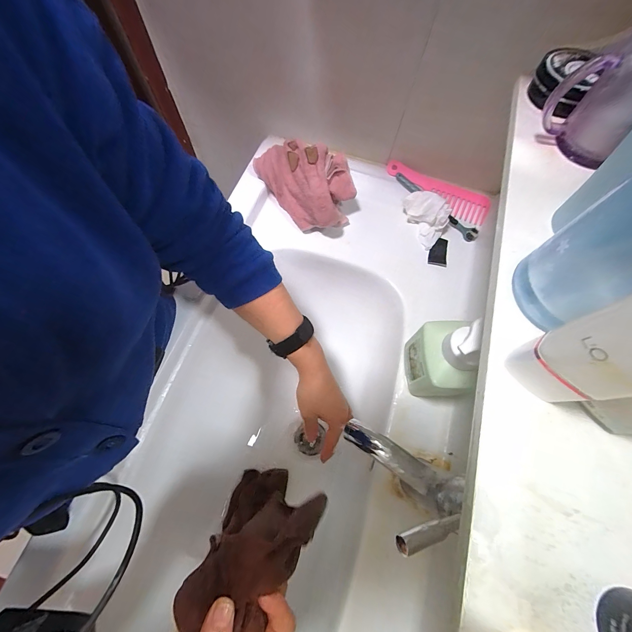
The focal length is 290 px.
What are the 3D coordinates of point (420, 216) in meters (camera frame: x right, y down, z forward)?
(0.195, -0.186, 0.535)

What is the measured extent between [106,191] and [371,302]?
0.43m

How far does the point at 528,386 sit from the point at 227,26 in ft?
2.12

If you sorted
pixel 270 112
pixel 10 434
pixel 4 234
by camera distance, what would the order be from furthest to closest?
1. pixel 270 112
2. pixel 10 434
3. pixel 4 234

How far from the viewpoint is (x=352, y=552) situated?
42.9 centimetres

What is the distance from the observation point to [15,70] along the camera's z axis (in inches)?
5.27

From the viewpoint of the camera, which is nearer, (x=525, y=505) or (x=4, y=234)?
(x=4, y=234)

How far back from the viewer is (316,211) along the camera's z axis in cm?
49.7

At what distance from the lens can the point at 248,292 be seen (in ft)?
1.09

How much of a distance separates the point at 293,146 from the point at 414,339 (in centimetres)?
39.3

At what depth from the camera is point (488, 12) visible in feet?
1.36

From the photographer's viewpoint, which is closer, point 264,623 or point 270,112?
point 264,623

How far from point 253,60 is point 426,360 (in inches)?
22.82

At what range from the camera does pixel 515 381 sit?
0.669 feet

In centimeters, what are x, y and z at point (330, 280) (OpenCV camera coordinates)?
(2.8, -6.9, 55.7)

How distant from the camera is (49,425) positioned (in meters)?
0.19

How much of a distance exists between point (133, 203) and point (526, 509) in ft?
1.09

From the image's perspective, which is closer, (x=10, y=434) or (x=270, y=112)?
(x=10, y=434)

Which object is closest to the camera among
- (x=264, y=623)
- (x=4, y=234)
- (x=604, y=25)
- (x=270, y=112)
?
(x=4, y=234)

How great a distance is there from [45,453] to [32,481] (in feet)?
0.07

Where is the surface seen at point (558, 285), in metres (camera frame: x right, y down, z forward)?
(0.178, -0.022, 0.211)

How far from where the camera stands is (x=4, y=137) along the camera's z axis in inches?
5.38

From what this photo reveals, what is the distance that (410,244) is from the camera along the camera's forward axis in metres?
0.55
